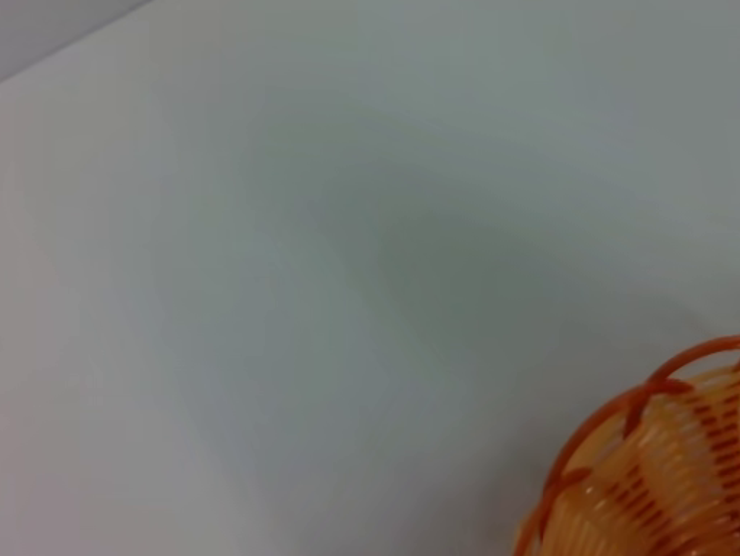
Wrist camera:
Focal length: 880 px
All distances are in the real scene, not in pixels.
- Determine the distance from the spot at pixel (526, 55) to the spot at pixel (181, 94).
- approximately 138 mm
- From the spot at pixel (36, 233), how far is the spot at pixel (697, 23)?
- approximately 271 mm
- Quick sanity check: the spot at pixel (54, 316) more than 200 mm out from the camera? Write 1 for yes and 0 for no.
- 1
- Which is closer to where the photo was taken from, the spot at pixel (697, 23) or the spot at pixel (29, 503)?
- the spot at pixel (29, 503)
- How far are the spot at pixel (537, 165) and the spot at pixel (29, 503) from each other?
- approximately 213 mm
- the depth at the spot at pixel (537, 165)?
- approximately 327 mm
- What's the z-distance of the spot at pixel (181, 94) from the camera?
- approximately 354 mm
